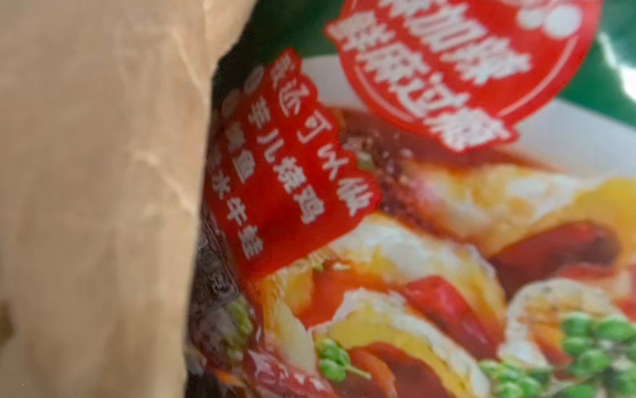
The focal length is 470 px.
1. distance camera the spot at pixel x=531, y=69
Close to 8 cm.
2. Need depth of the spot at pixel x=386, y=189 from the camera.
10 cm.
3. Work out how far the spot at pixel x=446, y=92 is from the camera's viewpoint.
Around 9 cm.
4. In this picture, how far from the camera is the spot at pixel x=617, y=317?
I'd estimate 10 cm.
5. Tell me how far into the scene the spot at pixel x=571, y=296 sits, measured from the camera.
The camera is 10 cm from the spot at pixel x=571, y=296.
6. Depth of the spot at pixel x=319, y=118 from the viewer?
About 10 cm from the camera.
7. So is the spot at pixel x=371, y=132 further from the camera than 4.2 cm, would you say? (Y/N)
Y
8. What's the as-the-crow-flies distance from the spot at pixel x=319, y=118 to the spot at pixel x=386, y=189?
2 cm
